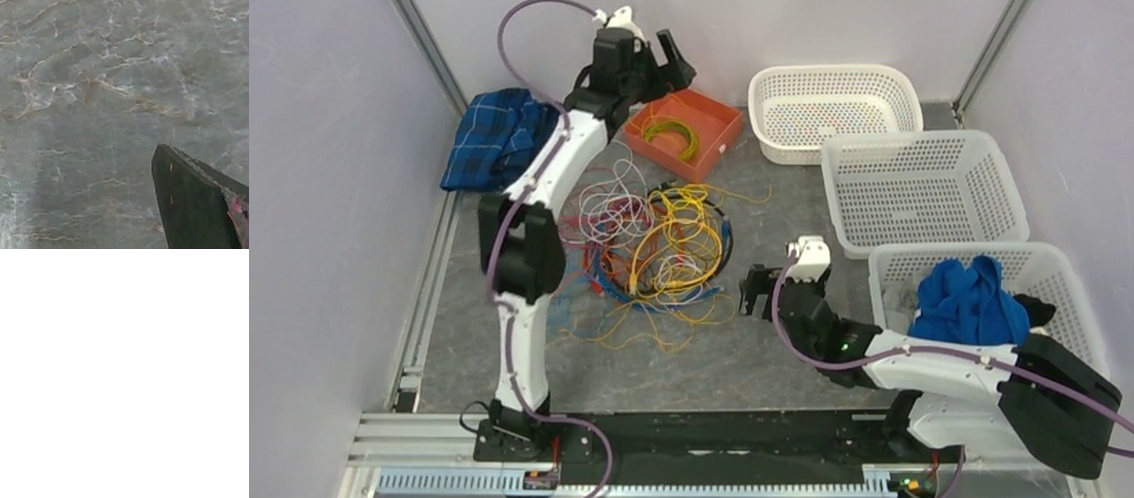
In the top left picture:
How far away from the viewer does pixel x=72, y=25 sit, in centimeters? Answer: 24.9 cm
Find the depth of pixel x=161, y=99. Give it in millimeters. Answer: 238 mm
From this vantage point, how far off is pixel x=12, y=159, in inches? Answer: 9.2 in
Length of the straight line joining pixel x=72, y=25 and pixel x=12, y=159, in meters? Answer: 0.073 m
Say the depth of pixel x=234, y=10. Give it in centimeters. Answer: 24.7 cm
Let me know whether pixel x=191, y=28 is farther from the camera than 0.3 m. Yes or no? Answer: no
